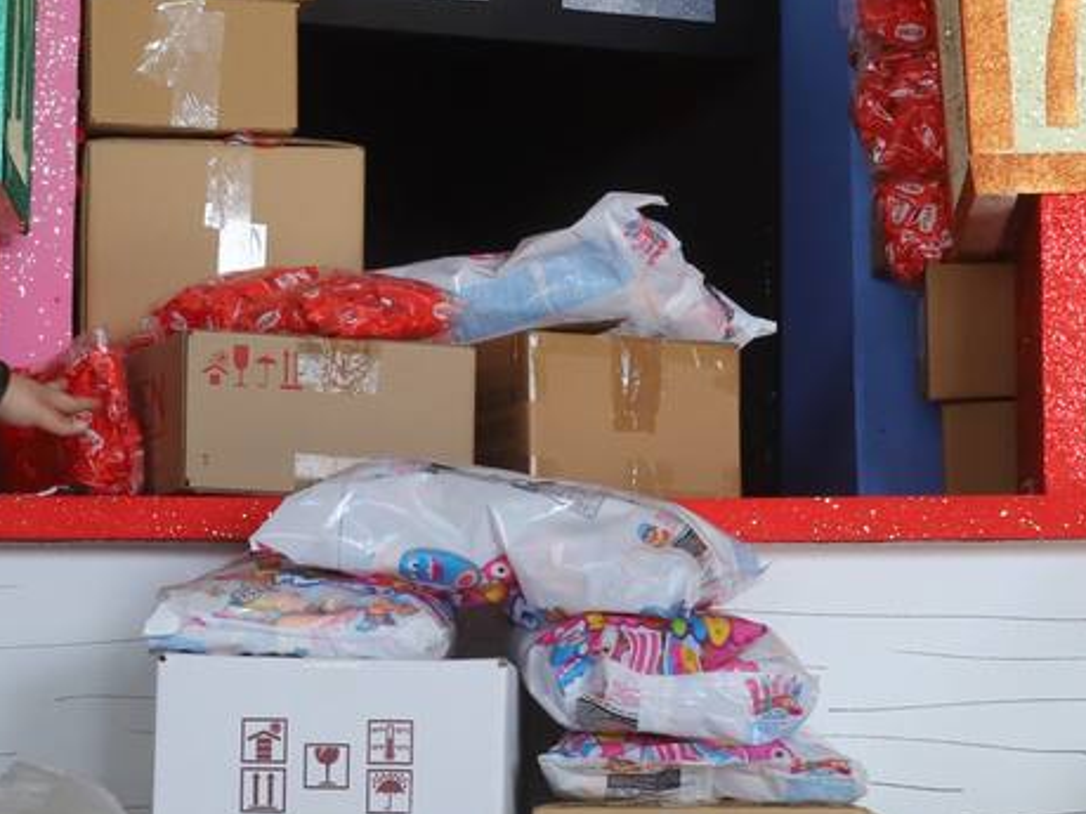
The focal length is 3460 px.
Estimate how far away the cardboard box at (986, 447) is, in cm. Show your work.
Edges: (981, 400), (981, 495)
True size ≈ 9.2 cm
Size in the image = 495 - 400 = 95 px
Depth = focal length · true size / size in the image = 3460 · 9.2 / 95 = 335.1 cm
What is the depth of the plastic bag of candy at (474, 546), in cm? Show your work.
Edges: (279, 501), (752, 582)
True size ≈ 36.7 cm
Size in the image = √((752 - 279)² + (582 - 501)²) = 480 px
Depth = focal length · true size / size in the image = 3460 · 36.7 / 480 = 264.5 cm
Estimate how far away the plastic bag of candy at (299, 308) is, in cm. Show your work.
Edges: (158, 306), (451, 315)
True size ≈ 26.4 cm
Size in the image = √((451 - 158)² + (315 - 306)²) = 293 px
Depth = focal length · true size / size in the image = 3460 · 26.4 / 293 = 311.8 cm
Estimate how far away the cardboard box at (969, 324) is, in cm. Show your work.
Edges: (969, 261), (969, 402)
True size ≈ 13.4 cm
Size in the image = 402 - 261 = 141 px
Depth = focal length · true size / size in the image = 3460 · 13.4 / 141 = 328.8 cm
